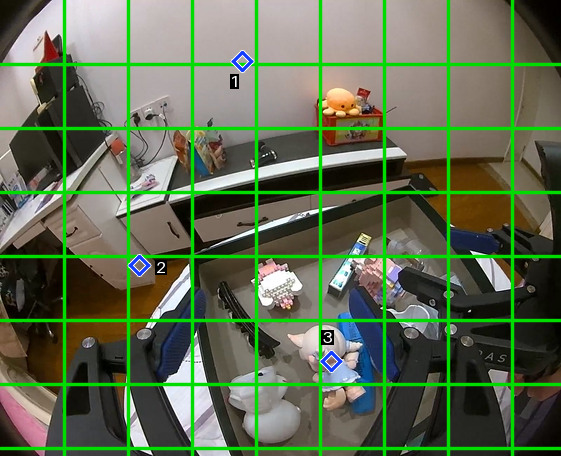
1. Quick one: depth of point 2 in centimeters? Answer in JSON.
{"result_cm": 97.1}
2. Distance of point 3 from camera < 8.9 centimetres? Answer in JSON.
{"result": false}
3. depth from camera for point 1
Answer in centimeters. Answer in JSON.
{"result_cm": 77.2}
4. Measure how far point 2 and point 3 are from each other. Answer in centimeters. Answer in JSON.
{"result_cm": 112.8}
